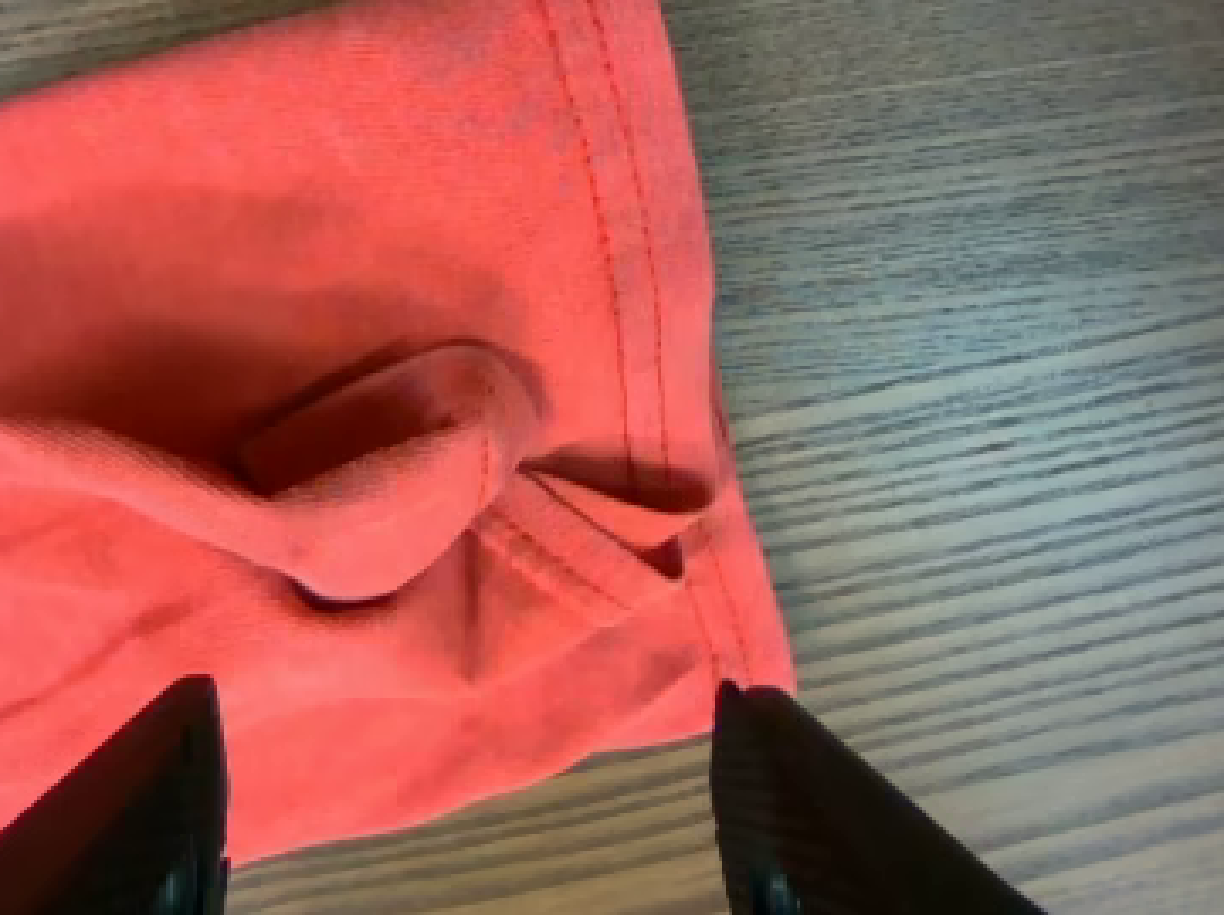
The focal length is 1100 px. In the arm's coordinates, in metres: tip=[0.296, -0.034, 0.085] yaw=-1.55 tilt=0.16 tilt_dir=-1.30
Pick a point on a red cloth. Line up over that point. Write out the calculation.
Red cloth: pixel (184, 377)
Spot straight below the gripper: (413, 353)
Offset right in the image ≈ -0.036 m
Offset up in the image ≈ -0.005 m
Image right, in the arm's axes = (cos(yaw), sin(yaw)) = (cos(-1.55), sin(-1.55)) = (0.021, -1.000)
Image up, in the arm's axes = (-sin(yaw), cos(yaw)) = (1.000, 0.021)
Move = offset right · image right + offset up · image up = -0.036 · (0.021, -1.000) + (-0.005) · (1.000, 0.021) = (-0.006, 0.036) m
Target = tip + move = (0.296, -0.034) + (-0.006, 0.036) = (0.290, 0.002) m
Distance to move = √((-0.006)² + 0.036²) = 0.036 m
Lined up already (within 0.02 m)? 0.036 ≥ 0.02, so no
